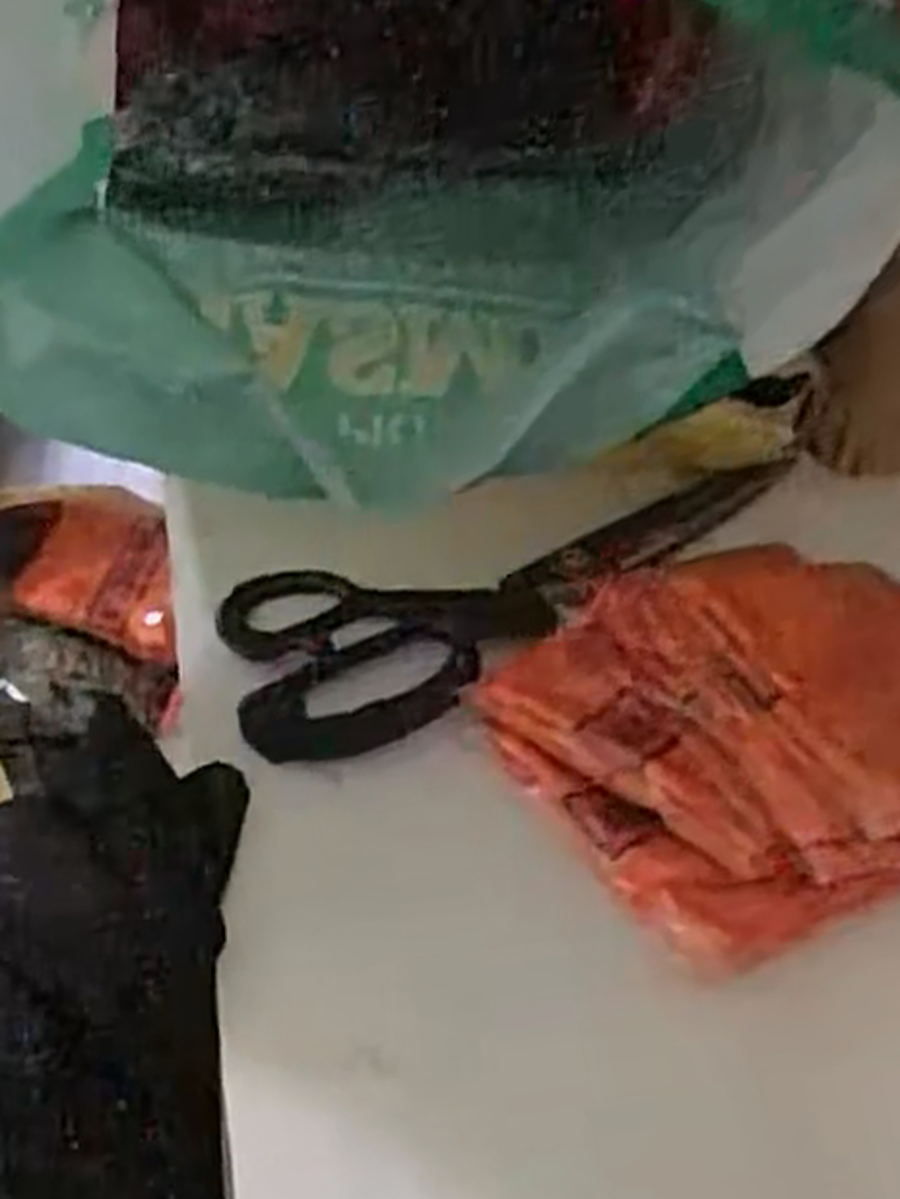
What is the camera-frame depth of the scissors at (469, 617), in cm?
55.5
